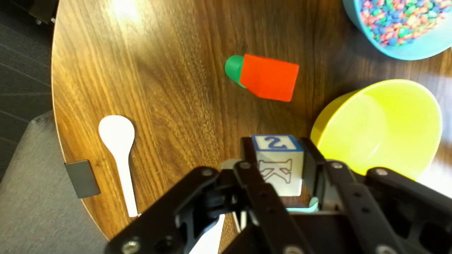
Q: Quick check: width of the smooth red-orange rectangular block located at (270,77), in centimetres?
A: 3.1
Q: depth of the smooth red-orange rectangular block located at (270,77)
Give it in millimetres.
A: 202
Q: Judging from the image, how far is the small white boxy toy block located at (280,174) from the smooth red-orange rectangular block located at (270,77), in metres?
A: 0.082
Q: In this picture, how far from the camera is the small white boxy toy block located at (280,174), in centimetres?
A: 15.5
